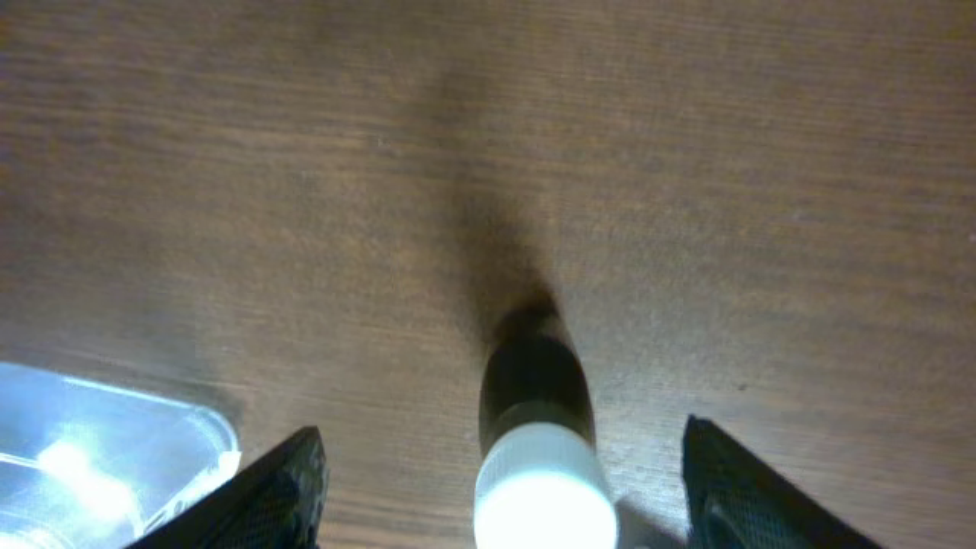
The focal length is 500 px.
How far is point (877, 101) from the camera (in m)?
0.199
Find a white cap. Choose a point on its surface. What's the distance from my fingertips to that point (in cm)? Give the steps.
Where the fingertips would meet: at (482, 454), depth ≈ 9.5 cm
White cap: at (543, 508), depth ≈ 10.3 cm
Forward = object depth − fingertip depth = 10.3 − 9.5 = 0.8 cm
Right of the fingertips ≈ 1.3 cm
Down from the fingertips ≈ 1.4 cm
Straight-line distance = √(forward² + right² + down²) = √(0.8² + 1.3² + 1.4²) = 2.1 cm
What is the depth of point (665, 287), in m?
0.211
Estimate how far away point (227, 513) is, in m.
0.062
